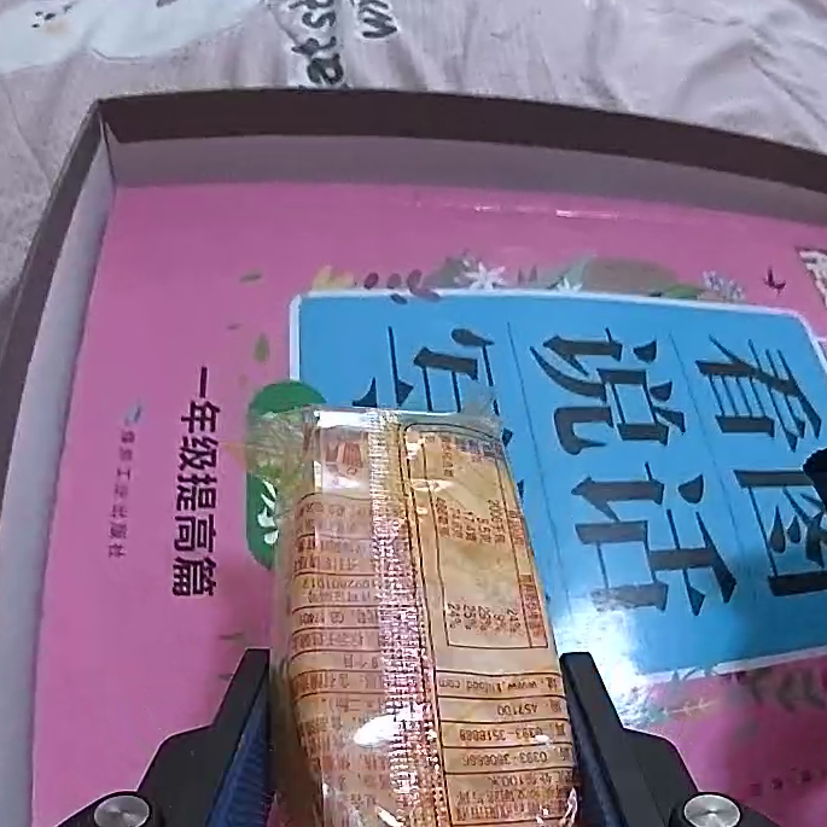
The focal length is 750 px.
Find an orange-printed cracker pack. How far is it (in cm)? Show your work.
Position in the image: (420, 720)
Endpoints: (274, 693), (568, 720)
Size in pixels = √((568 - 274)² + (720 - 693)²) = 295 px
True size ≈ 4.0 cm
Depth = focal length × true size / size in pixels = 750 × 4.0 / 295 = 10.2 cm
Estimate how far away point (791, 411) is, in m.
0.20
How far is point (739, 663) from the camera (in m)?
0.16
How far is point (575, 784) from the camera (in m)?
0.09
